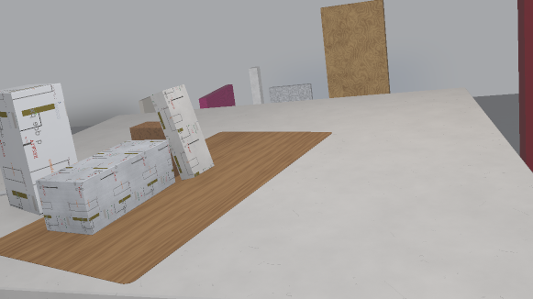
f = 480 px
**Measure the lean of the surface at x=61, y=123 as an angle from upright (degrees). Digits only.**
0

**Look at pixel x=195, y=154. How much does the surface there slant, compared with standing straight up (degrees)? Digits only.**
14

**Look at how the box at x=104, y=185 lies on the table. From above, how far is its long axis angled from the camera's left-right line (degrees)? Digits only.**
67

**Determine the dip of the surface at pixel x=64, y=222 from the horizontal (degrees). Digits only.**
90

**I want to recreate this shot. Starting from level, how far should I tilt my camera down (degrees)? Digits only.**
15

